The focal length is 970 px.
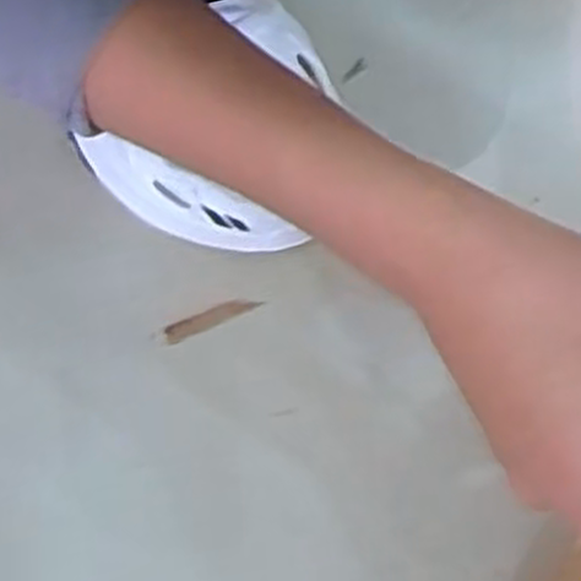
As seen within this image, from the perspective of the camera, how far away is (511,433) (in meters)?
0.29

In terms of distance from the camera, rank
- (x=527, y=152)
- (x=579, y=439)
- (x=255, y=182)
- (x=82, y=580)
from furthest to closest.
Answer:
(x=527, y=152)
(x=82, y=580)
(x=255, y=182)
(x=579, y=439)

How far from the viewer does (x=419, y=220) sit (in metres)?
0.28

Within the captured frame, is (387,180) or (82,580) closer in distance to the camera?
(387,180)

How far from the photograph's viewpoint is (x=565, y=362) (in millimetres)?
268

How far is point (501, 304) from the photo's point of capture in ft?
0.89

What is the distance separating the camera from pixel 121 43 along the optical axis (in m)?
0.29

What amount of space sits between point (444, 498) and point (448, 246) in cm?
19.9

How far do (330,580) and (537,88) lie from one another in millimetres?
258

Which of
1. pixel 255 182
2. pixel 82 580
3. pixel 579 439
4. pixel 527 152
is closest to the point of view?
pixel 579 439

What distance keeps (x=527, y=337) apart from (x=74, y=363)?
0.25m

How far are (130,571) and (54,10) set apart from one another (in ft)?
0.83

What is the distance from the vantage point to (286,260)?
464 millimetres

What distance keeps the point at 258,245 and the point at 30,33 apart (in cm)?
16.7

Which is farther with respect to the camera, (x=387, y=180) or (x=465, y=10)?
(x=465, y=10)

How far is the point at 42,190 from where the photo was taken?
1.526ft

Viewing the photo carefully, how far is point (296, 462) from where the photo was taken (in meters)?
0.45

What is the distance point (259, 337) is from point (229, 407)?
3.5 cm

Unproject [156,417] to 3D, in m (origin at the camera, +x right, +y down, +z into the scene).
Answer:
(-0.062, 0.059, 0.452)

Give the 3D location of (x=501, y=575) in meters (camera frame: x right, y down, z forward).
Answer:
(0.092, 0.124, 0.433)

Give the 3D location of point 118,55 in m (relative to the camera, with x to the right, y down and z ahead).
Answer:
(-0.053, -0.072, 0.295)

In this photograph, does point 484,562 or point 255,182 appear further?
point 484,562

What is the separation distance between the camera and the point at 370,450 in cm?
44.9
